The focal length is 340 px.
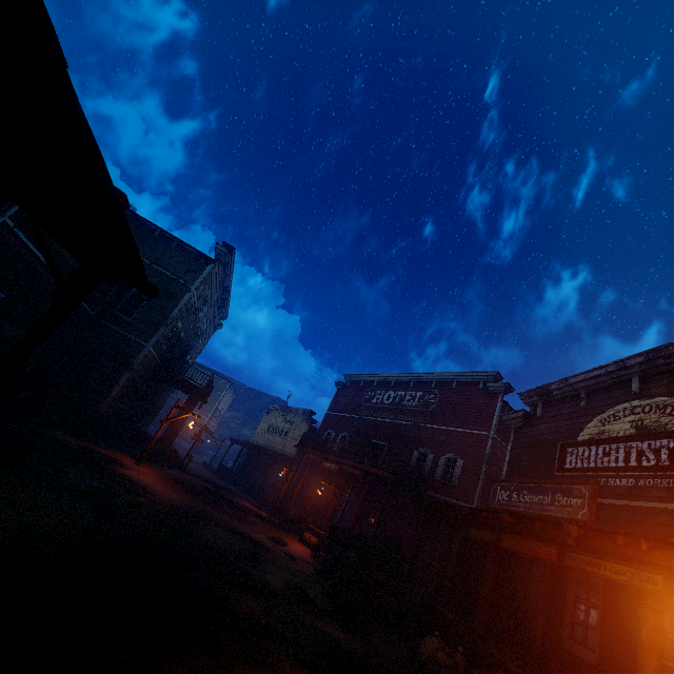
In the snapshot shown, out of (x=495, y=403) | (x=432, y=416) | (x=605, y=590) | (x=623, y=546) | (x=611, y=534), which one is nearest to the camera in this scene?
(x=623, y=546)

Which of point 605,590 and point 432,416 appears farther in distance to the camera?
point 432,416

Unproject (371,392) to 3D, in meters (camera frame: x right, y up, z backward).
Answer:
(2.89, -4.66, -28.42)

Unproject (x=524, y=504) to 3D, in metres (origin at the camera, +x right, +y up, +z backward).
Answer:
(4.57, -4.08, -8.20)

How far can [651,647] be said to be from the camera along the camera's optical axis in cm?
489

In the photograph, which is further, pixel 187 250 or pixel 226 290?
pixel 226 290

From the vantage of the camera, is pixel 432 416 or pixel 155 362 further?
pixel 432 416

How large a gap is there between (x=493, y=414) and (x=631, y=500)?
38.2 feet

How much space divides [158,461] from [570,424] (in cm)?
2121

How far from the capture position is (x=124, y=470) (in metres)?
12.9

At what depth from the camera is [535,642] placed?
8.35 meters

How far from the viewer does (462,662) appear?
7.41 meters

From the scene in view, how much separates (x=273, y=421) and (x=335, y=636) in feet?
103

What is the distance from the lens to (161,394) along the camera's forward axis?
26.2 meters

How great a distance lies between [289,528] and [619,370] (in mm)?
17173

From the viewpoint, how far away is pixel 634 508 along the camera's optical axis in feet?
25.5

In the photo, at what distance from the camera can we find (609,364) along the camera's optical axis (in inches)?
392

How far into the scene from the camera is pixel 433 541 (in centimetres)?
2912

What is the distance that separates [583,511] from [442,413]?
1546cm

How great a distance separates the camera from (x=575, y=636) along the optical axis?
25.8 ft

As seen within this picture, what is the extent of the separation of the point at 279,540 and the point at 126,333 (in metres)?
12.6

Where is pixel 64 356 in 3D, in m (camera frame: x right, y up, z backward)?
(-13.13, -0.94, -16.25)

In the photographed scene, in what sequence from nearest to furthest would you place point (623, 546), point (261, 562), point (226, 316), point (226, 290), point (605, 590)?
point (623, 546), point (605, 590), point (261, 562), point (226, 290), point (226, 316)
